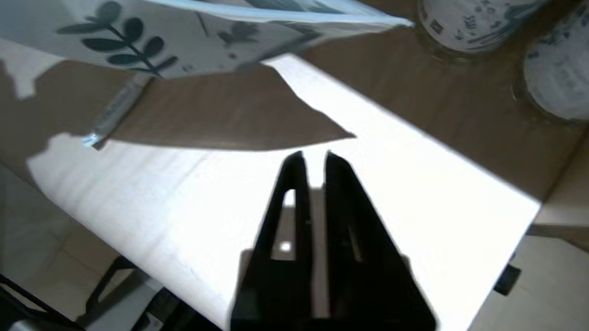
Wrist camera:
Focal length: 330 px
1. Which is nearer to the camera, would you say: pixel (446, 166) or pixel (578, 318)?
pixel (446, 166)
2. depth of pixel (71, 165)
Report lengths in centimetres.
25.8
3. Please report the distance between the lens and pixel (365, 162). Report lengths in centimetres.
24.5
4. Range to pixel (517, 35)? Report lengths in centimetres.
25.3
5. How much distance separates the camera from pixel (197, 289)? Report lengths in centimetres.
24.1
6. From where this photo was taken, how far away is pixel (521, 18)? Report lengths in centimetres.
19.4
